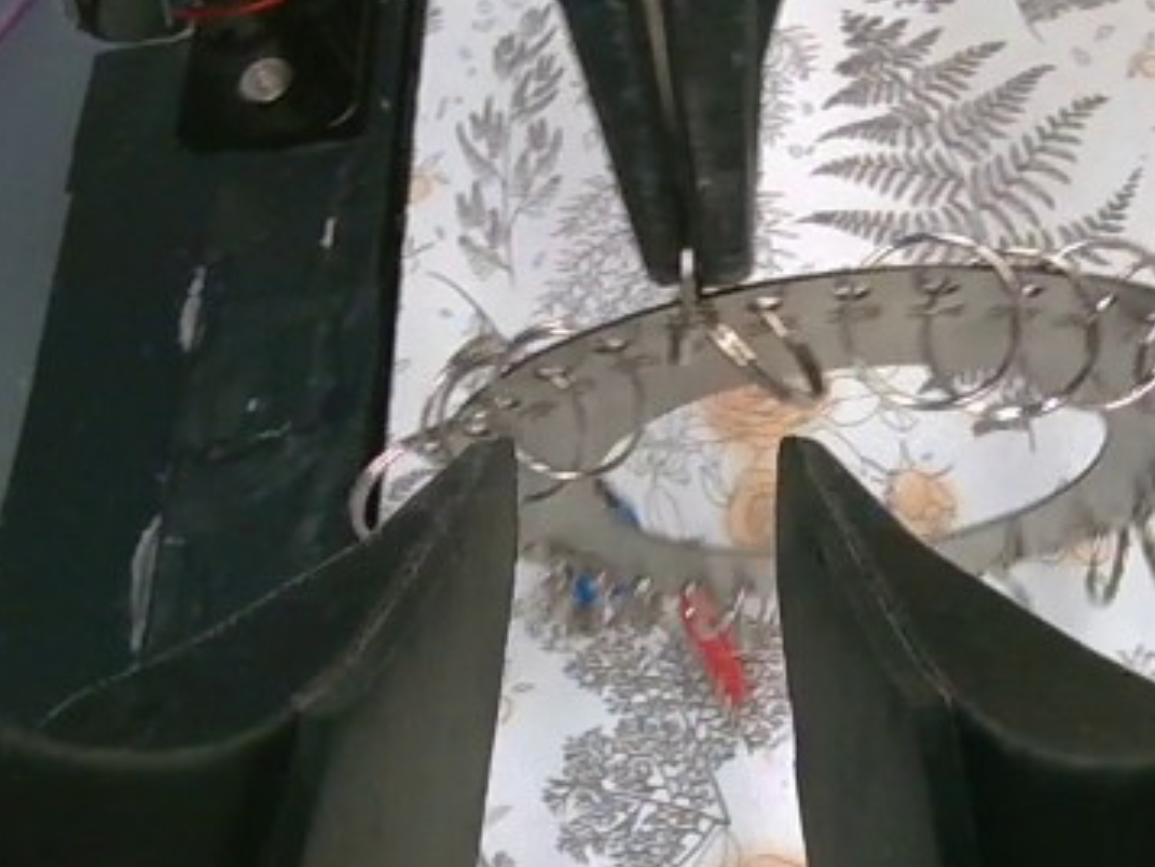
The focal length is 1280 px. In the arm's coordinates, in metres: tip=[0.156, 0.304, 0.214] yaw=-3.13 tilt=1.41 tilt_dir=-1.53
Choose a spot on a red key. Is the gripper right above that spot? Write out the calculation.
Red key: at (719, 651)
Where the gripper would land: (788, 775)
Offset right in the picture ≈ -0.017 m
Offset up in the picture ≈ 0.032 m
Picture right, in the arm's axes = (cos(yaw), sin(yaw)) = (cos(-3.13), sin(-3.13)) = (-1.000, -0.012)
Picture up, in the arm's axes = (-sin(yaw), cos(yaw)) = (0.012, -1.000)
Move = offset right × picture right + offset up × picture up = -0.017 × (-1.000, -0.012) + 0.032 × (0.012, -1.000) = (0.017, -0.032) m
New position = tip + move = (0.156, 0.304) + (0.017, -0.032) = (0.173, 0.272) m
Length of the move = √(0.017² + (-0.032)²) = 0.036 m
Lined up (within 0.02 m)? 0.036 ≥ 0.02, so no
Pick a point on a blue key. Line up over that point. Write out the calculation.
Blue key: at (583, 593)
Where the gripper would land: (788, 775)
Offset right in the picture ≈ -0.053 m
Offset up in the picture ≈ 0.049 m
Picture right, in the arm's axes = (cos(yaw), sin(yaw)) = (cos(-3.13), sin(-3.13)) = (-1.000, -0.012)
Picture up, in the arm's axes = (-sin(yaw), cos(yaw)) = (0.012, -1.000)
Move = offset right × picture right + offset up × picture up = -0.053 × (-1.000, -0.012) + 0.049 × (0.012, -1.000) = (0.054, -0.048) m
New position = tip + move = (0.156, 0.304) + (0.054, -0.048) = (0.210, 0.256) m
Length of the move = √(0.054² + (-0.048)²) = 0.072 m
Lined up before the move (within 0.02 m)? 0.072 ≥ 0.02, so no
